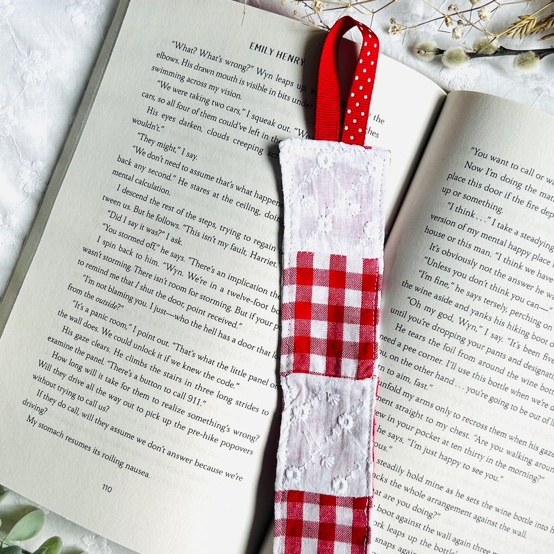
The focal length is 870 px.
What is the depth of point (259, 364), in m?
0.339
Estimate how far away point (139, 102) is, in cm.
35.3
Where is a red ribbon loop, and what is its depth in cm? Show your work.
Pixel: (357, 90)
Endpoints: (338, 140), (354, 19)
Size in the image = √((354 − 338)² + (140 − 19)²) = 122 px
True size ≈ 4.7 cm
Distance = focal length × true size / size in the image = 870 × 4.7 / 122 = 33.5 cm
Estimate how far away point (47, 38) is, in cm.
36.4
